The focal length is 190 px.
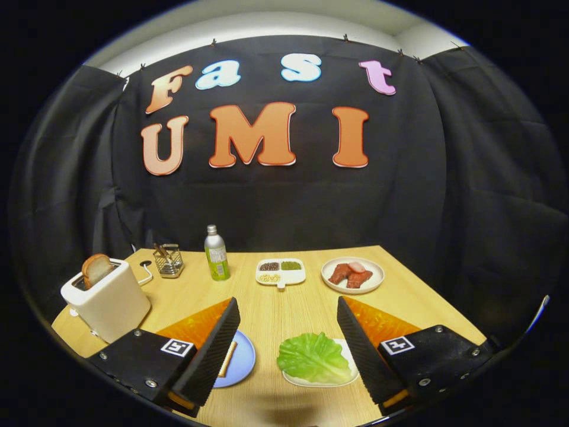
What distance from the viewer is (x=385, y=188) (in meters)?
0.742

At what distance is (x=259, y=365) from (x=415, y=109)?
1153mm

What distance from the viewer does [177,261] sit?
0.576 metres

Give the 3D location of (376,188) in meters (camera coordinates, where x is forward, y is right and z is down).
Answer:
(0.746, 0.382, -0.122)

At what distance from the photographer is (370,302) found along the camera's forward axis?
0.411m

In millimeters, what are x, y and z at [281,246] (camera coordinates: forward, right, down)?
(828, -14, 163)

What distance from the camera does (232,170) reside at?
752 millimetres

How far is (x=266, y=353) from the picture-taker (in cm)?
27.1

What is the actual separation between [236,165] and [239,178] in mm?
62

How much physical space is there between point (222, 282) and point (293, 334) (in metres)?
0.292

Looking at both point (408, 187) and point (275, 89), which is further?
point (408, 187)

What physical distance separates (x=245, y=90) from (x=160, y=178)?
0.593m

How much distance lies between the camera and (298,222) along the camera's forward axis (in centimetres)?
79.9

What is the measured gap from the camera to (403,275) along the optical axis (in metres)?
0.515

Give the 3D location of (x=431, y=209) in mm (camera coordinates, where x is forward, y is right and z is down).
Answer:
(707, 671, -29)

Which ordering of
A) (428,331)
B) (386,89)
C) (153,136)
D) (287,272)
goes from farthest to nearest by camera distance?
1. (153,136)
2. (386,89)
3. (287,272)
4. (428,331)

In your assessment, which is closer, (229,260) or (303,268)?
(303,268)

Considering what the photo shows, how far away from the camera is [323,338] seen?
10.92 inches

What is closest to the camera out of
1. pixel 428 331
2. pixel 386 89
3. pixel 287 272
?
pixel 428 331

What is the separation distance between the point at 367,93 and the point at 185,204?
99.2 cm

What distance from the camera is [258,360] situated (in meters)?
0.250

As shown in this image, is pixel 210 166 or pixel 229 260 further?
pixel 210 166

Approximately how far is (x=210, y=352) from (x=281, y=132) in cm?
77.1
